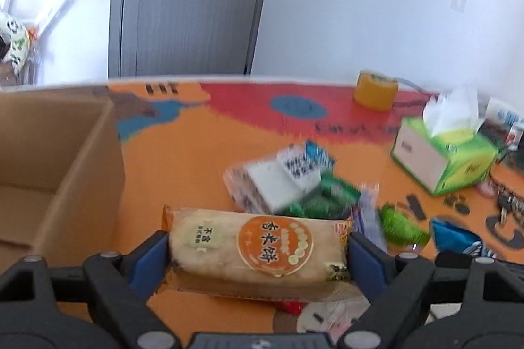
<question>Poking the yellow tape roll so it moves toward the image's vertical centre line: right or left side? Format: JSON</question>
<answer>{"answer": "right"}</answer>
<question>When adding a border on one side to centre the yellow tape roll, which side is left without a border, left or right? Format: JSON</question>
<answer>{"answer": "left"}</answer>
